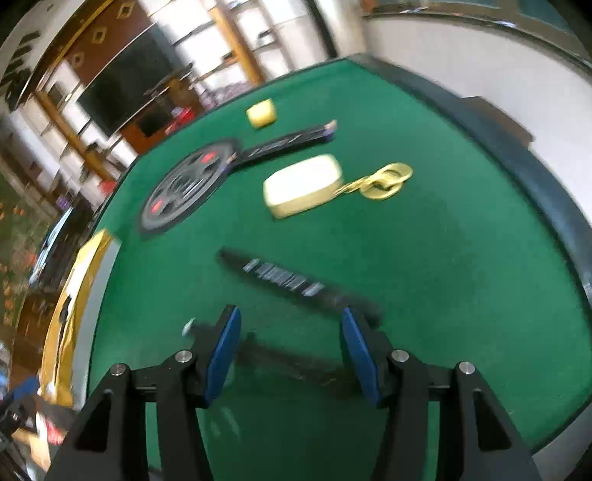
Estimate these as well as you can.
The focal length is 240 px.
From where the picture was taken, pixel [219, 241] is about 9 in away.
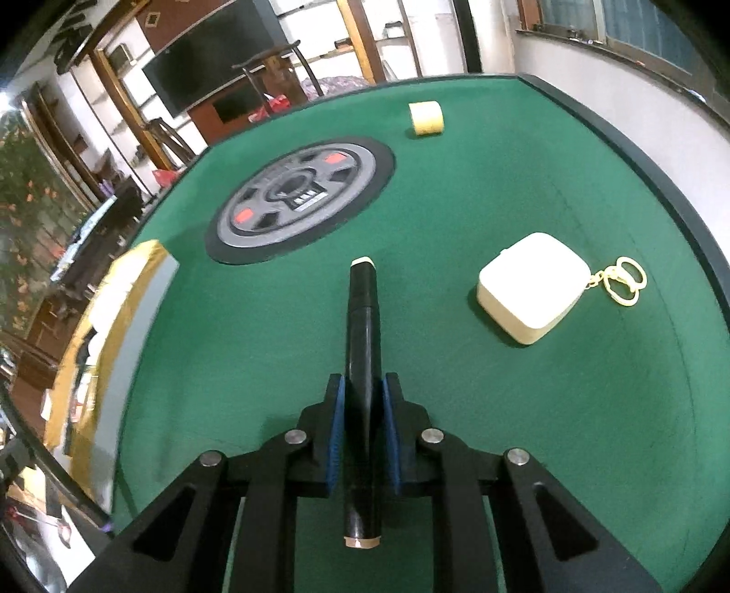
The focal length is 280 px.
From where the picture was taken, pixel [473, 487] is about 2 in away.
